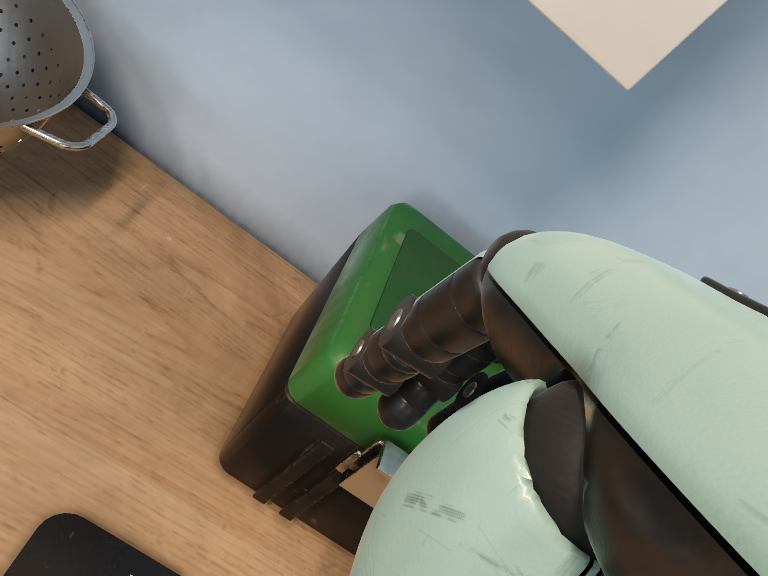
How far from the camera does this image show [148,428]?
1.794 ft

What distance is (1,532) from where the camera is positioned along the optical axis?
0.449m

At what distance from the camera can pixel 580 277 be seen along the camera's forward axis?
0.105m

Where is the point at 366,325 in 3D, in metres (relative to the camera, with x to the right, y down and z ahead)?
(-0.012, 0.025, 0.482)

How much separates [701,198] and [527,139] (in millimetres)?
151

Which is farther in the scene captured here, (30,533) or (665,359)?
(30,533)

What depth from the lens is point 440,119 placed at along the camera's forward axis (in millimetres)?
612

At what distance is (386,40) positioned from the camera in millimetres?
582

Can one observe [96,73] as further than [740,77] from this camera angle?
Yes

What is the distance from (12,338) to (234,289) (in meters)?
0.204

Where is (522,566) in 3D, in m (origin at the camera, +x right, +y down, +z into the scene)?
(0.016, 0.033, 0.085)

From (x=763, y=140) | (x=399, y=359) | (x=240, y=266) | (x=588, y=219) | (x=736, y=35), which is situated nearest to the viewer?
(x=399, y=359)

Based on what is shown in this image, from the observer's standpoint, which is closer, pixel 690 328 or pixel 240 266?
pixel 690 328

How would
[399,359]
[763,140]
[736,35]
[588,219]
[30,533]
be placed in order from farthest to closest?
[588,219]
[763,140]
[736,35]
[30,533]
[399,359]

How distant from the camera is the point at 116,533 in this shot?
49.0 cm

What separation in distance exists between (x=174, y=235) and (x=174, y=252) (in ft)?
0.066

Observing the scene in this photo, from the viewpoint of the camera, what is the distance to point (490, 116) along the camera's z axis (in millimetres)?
600

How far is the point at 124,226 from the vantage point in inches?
25.27

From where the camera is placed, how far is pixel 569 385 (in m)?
0.092

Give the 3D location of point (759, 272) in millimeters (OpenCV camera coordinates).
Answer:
(324, -13, 626)

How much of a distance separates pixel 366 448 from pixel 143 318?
234 mm

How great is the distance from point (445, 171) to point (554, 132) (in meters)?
0.100

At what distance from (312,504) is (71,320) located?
233 mm
